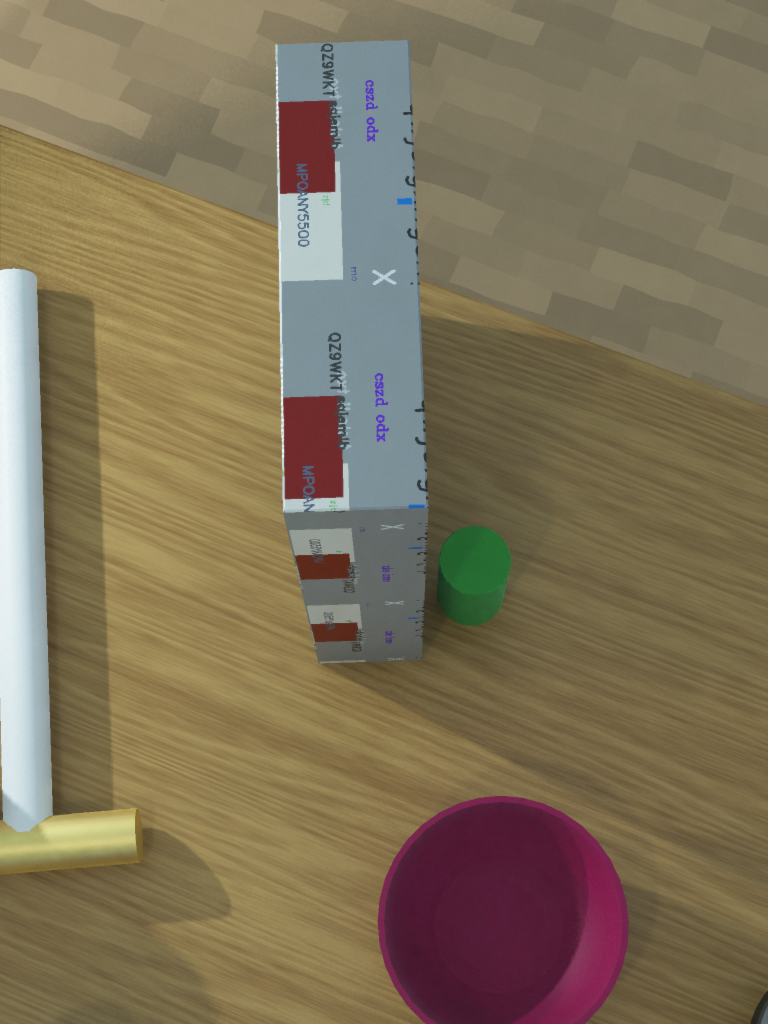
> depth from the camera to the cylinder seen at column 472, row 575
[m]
0.857 metres
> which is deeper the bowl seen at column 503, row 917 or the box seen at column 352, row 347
The bowl
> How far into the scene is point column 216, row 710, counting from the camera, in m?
0.908 metres
